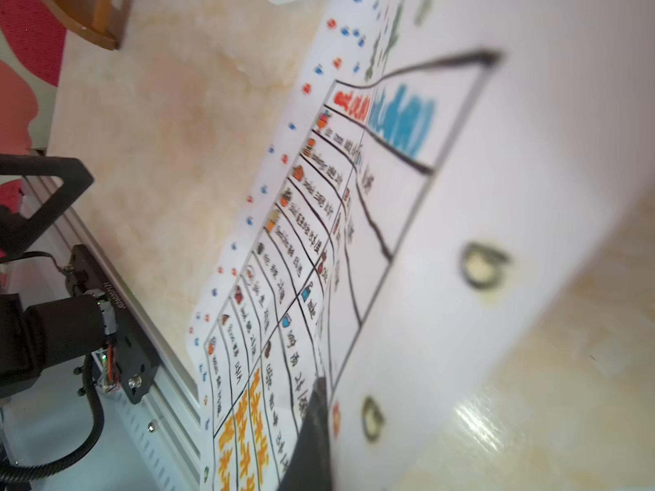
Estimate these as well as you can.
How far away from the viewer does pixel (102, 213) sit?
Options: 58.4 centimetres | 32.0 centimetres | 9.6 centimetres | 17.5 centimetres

32.0 centimetres

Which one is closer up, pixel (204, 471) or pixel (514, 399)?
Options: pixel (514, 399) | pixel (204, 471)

pixel (514, 399)

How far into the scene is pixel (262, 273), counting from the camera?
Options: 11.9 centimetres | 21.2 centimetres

21.2 centimetres

